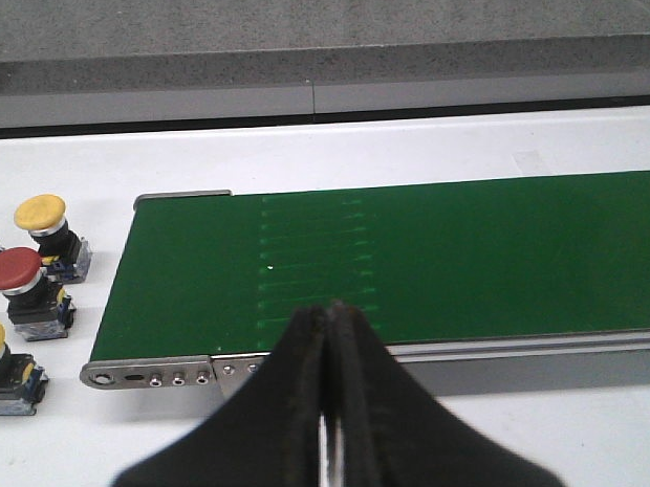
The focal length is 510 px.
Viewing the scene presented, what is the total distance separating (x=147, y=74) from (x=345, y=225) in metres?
0.310

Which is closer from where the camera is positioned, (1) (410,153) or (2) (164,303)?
(2) (164,303)

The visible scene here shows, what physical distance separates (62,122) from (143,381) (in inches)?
15.88

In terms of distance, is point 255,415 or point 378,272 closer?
point 255,415

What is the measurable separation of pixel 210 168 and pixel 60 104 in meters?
0.190

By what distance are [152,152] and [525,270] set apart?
41.7cm

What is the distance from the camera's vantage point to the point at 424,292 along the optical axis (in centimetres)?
35.1

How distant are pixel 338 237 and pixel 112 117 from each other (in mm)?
360

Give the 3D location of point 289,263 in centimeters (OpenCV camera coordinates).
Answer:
(-2.5, 1.4, 37.3)

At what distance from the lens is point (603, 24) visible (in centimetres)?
55.3

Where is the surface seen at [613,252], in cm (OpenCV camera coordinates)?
(20.4, 0.6, 36.7)

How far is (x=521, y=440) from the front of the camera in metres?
0.351

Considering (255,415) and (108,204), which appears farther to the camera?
(108,204)

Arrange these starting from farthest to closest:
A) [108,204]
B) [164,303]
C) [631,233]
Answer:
[108,204] > [631,233] > [164,303]

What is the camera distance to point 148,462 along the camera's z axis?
61 millimetres

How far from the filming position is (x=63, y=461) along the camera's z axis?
1.155 ft

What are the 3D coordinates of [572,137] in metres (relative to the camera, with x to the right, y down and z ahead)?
(0.277, -0.119, 0.575)

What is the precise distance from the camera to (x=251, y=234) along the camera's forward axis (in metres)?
0.395

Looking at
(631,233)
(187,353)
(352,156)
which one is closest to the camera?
(187,353)

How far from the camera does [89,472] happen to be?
34.7 centimetres

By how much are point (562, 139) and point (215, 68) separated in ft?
1.280

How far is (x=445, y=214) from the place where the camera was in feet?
1.315

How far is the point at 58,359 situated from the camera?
40.4 cm
